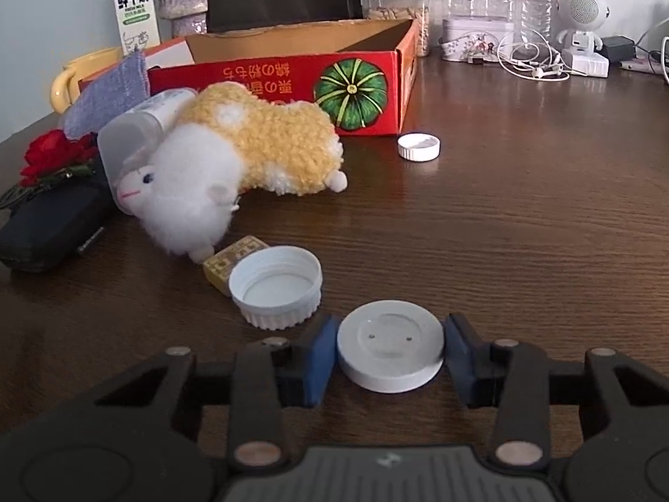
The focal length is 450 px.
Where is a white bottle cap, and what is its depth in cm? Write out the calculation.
Pixel: (274, 287)
Edges: (235, 301), (321, 273)
Span in the image = sqrt((321 - 235)^2 + (301 - 273)^2) = 90 px
Actual span: about 3.9 cm
Depth = focal length * actual span / span in the image = 450 * 3.9 / 90 = 19.5 cm
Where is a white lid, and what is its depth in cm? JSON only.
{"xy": [391, 341], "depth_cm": 14.3}
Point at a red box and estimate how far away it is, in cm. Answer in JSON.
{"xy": [354, 68], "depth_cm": 32.8}
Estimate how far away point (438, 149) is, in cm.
32.4
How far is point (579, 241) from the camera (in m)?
0.230
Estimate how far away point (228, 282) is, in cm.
19.1
